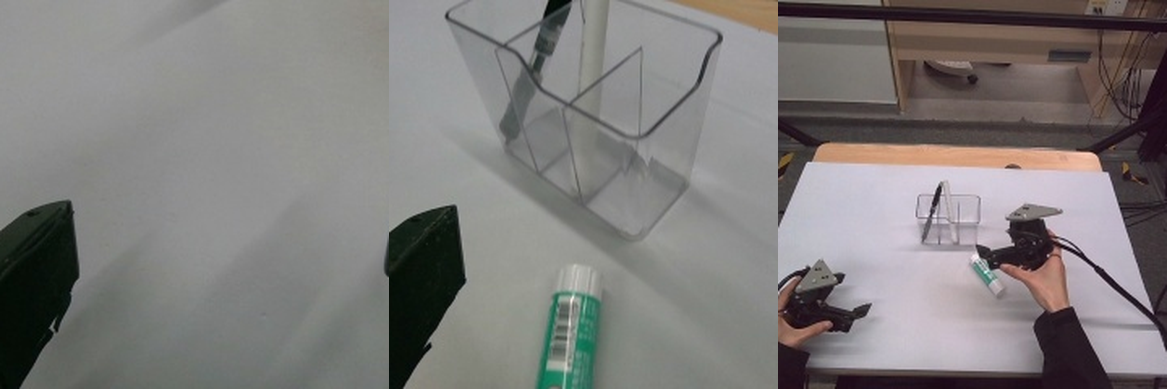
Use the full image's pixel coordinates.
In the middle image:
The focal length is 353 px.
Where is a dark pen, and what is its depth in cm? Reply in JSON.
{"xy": [529, 73], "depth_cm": 15.8}
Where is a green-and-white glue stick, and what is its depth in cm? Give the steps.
Pixel: (569, 333)
Endpoints: (548, 325), (598, 330)
Span in the image = sqrt((598 - 548)**2 + (330 - 325)**2) = 50 px
True span ~ 2.3 cm
Depth = focal length * true span / span in the image = 353 * 2.3 / 50 = 16.2 cm
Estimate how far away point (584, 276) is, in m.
0.17
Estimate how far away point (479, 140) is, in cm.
27.1
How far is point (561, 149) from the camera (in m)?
0.19
